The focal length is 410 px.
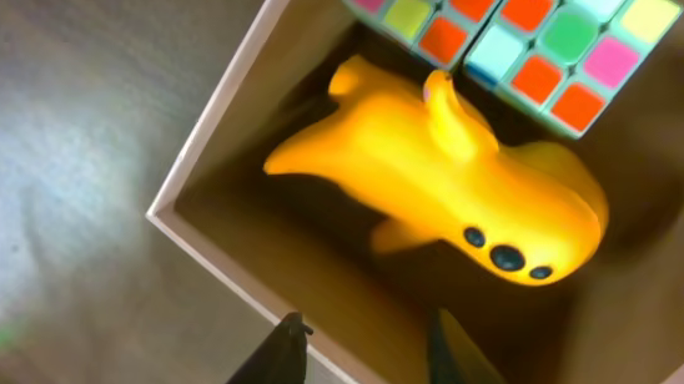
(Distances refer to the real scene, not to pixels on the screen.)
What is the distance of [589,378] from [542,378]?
0.03 meters

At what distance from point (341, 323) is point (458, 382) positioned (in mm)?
113

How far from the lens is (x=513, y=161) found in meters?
0.17

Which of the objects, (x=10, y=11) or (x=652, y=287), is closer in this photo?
(x=652, y=287)

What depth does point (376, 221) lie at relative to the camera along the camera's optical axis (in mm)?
240

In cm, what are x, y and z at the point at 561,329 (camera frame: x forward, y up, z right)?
(19.7, -6.8, 10.9)

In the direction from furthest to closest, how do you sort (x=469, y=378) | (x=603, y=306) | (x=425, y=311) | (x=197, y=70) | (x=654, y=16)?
1. (x=197, y=70)
2. (x=425, y=311)
3. (x=603, y=306)
4. (x=654, y=16)
5. (x=469, y=378)

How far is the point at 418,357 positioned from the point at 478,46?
0.454 feet

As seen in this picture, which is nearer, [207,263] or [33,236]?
[207,263]

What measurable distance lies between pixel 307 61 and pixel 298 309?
11.2 centimetres

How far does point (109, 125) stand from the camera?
283 millimetres

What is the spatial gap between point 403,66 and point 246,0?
107 millimetres

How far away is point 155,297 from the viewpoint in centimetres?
29.7

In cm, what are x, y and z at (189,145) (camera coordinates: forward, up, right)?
(15.7, 1.8, -5.9)

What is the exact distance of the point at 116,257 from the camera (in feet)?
0.98

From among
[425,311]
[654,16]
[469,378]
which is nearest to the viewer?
[469,378]

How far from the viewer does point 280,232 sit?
0.693ft

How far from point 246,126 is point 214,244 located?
0.05 meters

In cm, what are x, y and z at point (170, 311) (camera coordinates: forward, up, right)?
(29.5, -8.6, -12.3)

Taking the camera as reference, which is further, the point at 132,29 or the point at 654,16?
the point at 132,29

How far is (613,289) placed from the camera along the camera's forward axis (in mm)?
180

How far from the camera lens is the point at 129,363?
0.31 meters

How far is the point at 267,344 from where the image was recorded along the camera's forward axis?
76 mm
